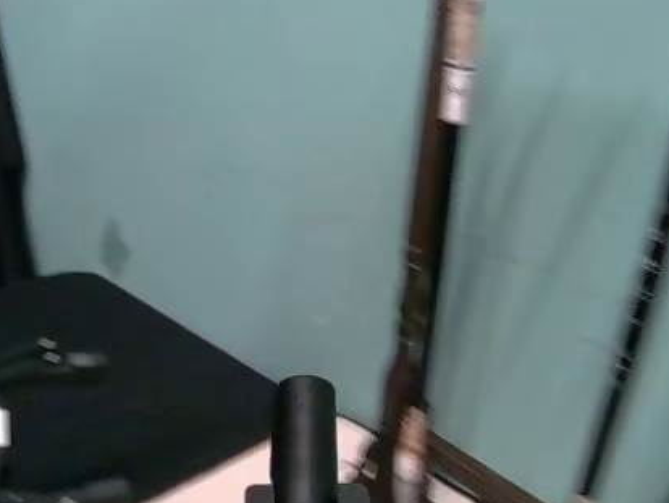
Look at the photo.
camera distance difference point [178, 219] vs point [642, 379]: 27 cm
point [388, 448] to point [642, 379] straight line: 14 cm
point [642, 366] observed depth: 34 cm
